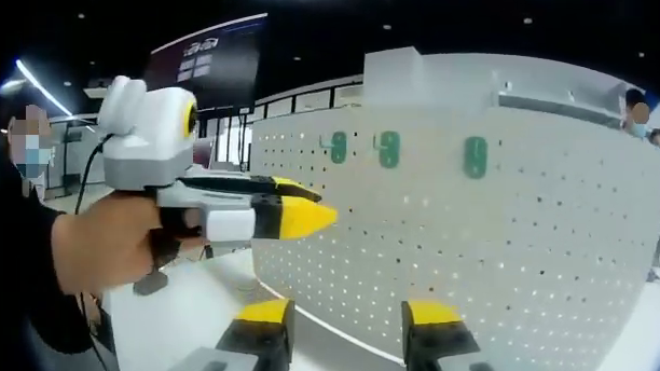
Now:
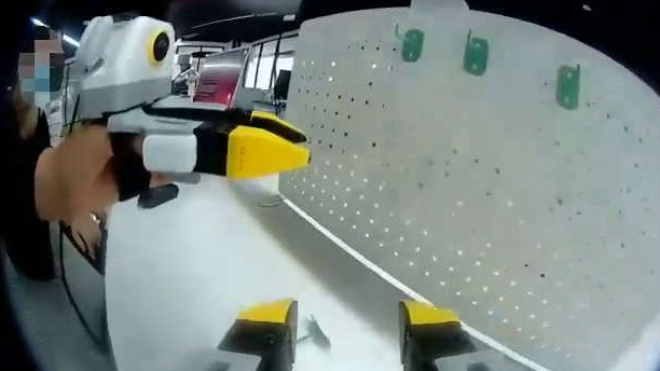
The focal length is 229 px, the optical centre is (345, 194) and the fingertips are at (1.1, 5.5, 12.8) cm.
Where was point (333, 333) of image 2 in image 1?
out of view
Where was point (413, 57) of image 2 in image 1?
[340, 159]
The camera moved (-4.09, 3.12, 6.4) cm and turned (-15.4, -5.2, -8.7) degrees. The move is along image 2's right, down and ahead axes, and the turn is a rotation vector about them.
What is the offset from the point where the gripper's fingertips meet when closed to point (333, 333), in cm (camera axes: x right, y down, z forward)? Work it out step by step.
Match in image 1: out of view, so can't triangulate
Estimated depth ≈ 22.2 cm
Right of the camera ≈ -1.3 cm
Down from the camera ≈ 15.6 cm
From the fingertips = (right, down, depth) − fingertips = (-1.3, 15.6, 22.2) − (1.1, 5.5, 12.8) = (-2.4, 10.1, 9.4) cm
Between the fingers? no
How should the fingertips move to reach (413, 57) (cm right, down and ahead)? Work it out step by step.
Match in image 1: (340, 159)
Lens distortion: too large to triangulate
Estimated depth ≈ 22.4 cm
Right of the camera ≈ 8.0 cm
Down from the camera ≈ -16.1 cm
From the fingertips = (right, down, depth) − fingertips = (8.0, -16.1, 22.4) − (1.1, 5.5, 12.8) = (6.9, -21.6, 9.6) cm
Between the fingers? no
